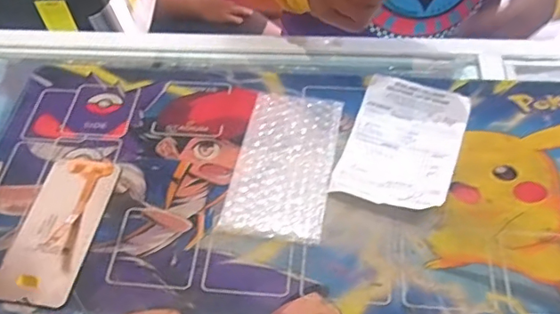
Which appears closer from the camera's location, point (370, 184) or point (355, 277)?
point (355, 277)

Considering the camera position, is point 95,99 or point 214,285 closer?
point 214,285

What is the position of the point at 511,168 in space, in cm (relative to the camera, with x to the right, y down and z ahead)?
(21.8, 1.2, 49.0)

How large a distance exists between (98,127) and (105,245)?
0.149 meters

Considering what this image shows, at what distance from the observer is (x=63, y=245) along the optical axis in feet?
1.505

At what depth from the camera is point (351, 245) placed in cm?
44.9

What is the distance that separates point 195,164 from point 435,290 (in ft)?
0.837

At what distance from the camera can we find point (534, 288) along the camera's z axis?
414 mm

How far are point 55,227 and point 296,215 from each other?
221 millimetres

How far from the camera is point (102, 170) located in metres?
0.510

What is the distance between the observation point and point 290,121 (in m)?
0.519

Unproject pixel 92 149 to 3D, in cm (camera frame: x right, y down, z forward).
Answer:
(-19.3, -0.7, 53.1)

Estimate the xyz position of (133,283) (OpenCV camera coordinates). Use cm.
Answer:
(-12.6, 10.9, 43.4)

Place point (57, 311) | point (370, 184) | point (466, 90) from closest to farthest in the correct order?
point (57, 311) → point (370, 184) → point (466, 90)

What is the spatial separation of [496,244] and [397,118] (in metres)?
0.158

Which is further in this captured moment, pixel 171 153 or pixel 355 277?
pixel 171 153

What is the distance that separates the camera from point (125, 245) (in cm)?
46.0

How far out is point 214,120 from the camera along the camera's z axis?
551 mm

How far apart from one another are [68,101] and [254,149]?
0.227m

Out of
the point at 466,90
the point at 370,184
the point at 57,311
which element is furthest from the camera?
the point at 466,90

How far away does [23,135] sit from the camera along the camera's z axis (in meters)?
0.546

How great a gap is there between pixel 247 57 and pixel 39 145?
0.833 feet

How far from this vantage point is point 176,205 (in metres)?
0.485
